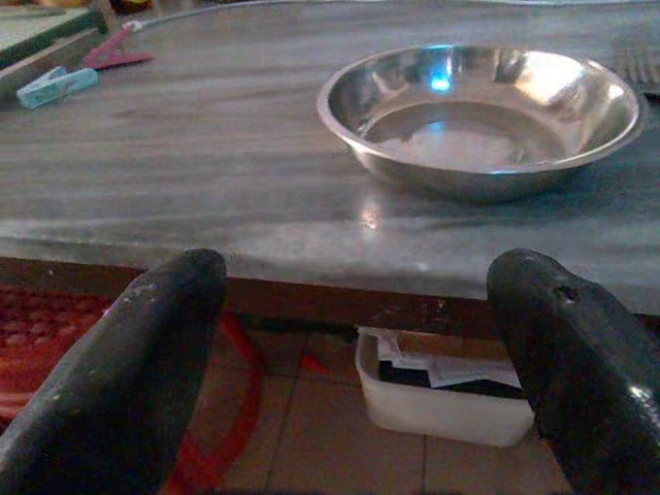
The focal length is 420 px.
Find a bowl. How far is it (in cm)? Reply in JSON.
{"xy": [482, 124], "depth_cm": 23.0}
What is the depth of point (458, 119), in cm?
23.5
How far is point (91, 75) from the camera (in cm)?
33.5
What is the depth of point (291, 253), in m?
0.174
